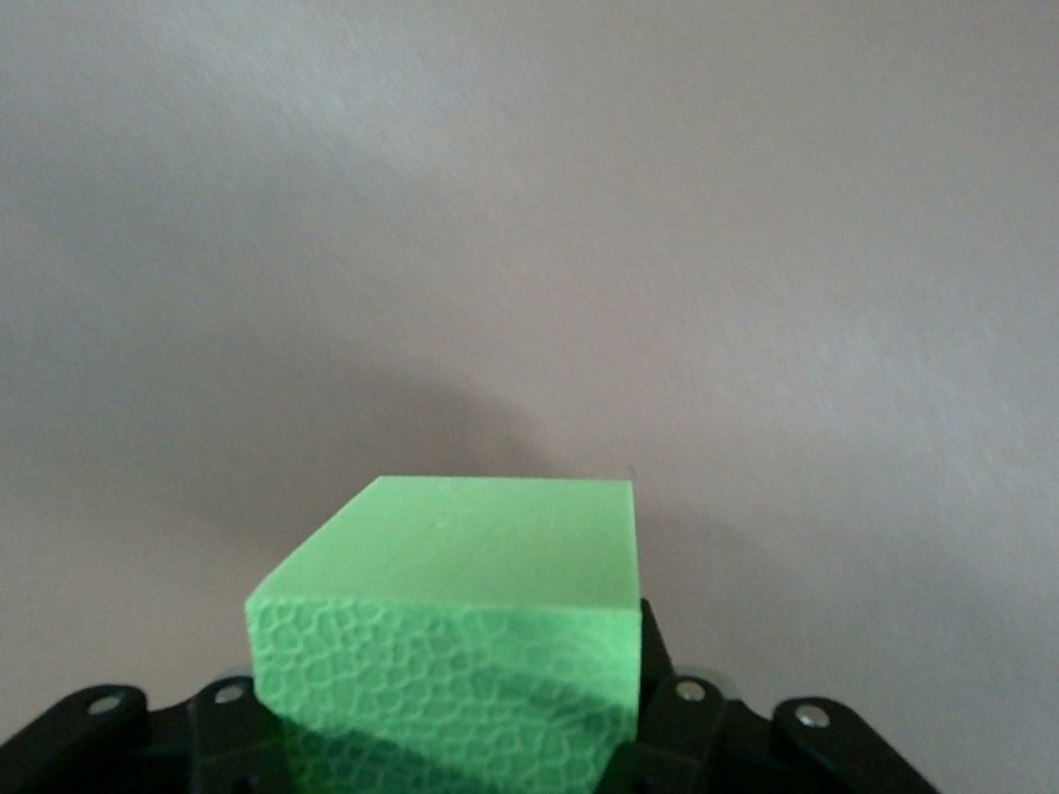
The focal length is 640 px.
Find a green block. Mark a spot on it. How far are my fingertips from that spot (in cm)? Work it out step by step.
Where the fingertips would meet: at (494, 646), depth: about 16.4 cm
Green block: at (447, 637), depth: about 9.6 cm
Forward = object depth - fingertip depth = 9.6 - 16.4 = -6.8 cm
Right of the fingertips: about -0.3 cm
Down from the fingertips: about -2.7 cm
Total distance = sqrt(forward^2 + right^2 + down^2) = sqrt((-6.8)^2 + (-0.3)^2 + (-2.7)^2) = 7.3 cm
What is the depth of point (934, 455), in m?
0.202
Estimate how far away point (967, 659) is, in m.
0.211
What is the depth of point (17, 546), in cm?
23.3
